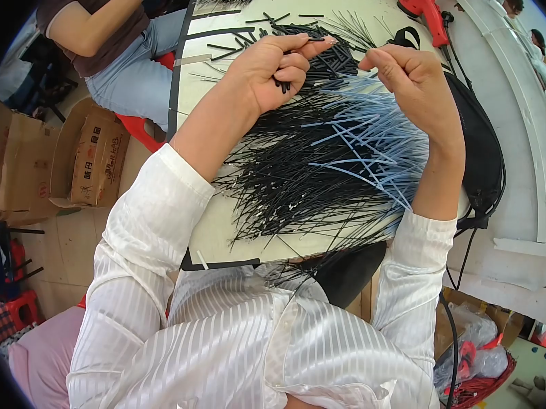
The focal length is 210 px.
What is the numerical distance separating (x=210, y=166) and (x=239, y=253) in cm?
10.7

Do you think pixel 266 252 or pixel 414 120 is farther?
pixel 266 252

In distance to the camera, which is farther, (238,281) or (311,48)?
(238,281)

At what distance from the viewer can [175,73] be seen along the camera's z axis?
0.788 ft

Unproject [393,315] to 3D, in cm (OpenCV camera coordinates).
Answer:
(15.5, 14.5, 21.0)

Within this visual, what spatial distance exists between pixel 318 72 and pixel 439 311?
113.8cm

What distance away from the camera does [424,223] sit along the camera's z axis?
0.652 feet

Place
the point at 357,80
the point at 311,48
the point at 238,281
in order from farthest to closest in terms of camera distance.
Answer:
the point at 238,281 → the point at 357,80 → the point at 311,48

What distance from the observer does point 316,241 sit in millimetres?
249

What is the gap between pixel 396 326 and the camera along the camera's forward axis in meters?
0.20

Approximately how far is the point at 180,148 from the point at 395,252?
0.30 meters

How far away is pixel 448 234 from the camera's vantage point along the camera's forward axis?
18.4cm

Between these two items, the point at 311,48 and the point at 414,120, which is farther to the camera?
the point at 311,48

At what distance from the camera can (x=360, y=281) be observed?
482mm

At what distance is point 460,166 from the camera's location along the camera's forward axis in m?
0.14

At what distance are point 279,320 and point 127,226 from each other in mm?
188

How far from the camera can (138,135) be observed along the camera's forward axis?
64.9 centimetres

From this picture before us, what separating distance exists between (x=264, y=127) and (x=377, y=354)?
28.8 centimetres

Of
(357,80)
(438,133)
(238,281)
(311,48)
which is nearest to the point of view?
(438,133)

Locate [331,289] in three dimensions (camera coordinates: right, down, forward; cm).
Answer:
(14.2, 20.9, 47.1)

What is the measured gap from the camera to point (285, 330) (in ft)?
0.65

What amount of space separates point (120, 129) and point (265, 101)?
1.12m

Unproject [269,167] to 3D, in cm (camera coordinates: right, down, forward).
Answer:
(-0.4, -4.1, 22.9)
